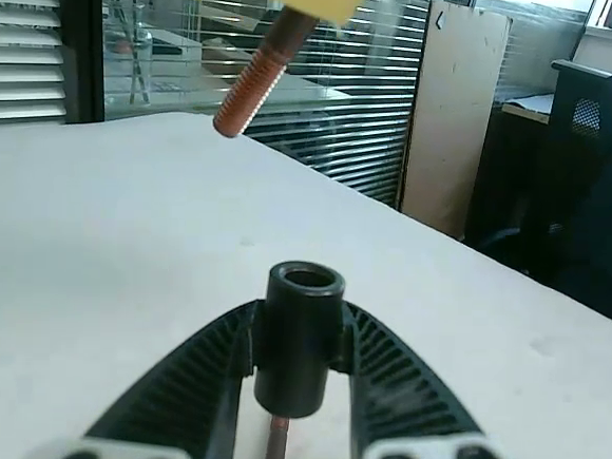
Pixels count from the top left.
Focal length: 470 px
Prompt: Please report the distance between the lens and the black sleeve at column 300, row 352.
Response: About 125 millimeters from the camera.

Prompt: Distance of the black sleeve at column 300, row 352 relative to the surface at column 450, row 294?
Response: Close to 354 millimeters.

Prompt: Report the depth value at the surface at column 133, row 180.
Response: It's about 559 millimeters away.

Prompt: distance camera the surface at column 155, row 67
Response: About 875 millimeters from the camera.

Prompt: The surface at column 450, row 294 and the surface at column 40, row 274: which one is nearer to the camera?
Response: It looks like the surface at column 40, row 274 is nearer.

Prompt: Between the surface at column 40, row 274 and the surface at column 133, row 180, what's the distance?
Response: 210 millimeters

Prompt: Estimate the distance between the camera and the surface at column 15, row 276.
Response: The surface at column 15, row 276 sits about 364 millimeters away.

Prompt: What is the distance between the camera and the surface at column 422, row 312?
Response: It's 414 millimeters away.

